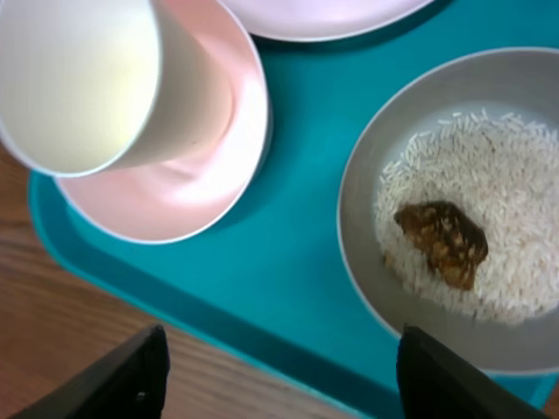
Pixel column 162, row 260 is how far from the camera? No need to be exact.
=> Approximately 0.23m.
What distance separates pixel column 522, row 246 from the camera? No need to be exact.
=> Approximately 0.16m.
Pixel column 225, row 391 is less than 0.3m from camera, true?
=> Yes.
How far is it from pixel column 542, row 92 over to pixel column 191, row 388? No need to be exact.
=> Approximately 0.24m.
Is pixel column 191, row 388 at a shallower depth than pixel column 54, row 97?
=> No.
